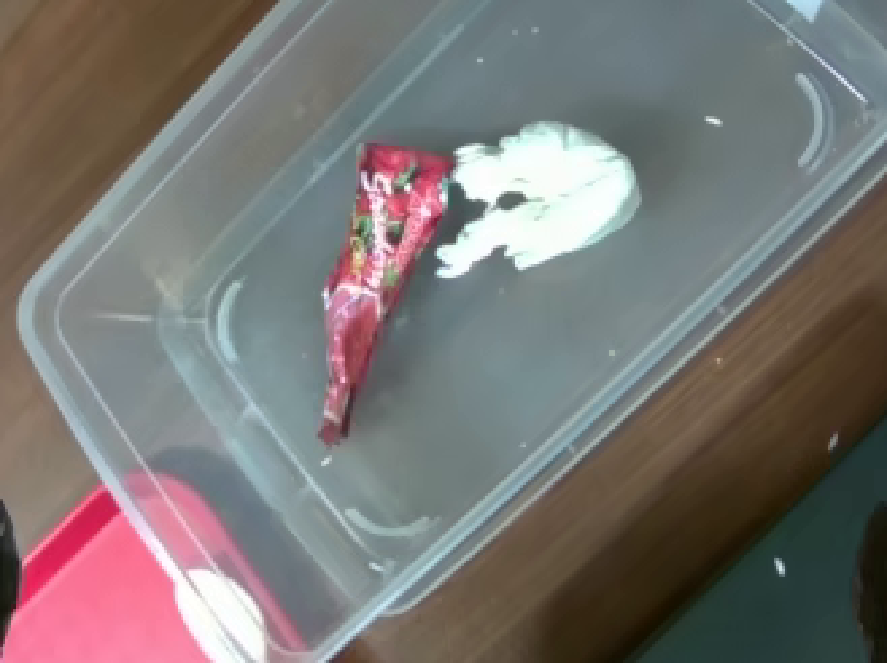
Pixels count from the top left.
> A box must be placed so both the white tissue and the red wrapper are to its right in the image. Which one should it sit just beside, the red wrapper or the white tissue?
the red wrapper
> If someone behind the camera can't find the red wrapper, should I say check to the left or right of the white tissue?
left
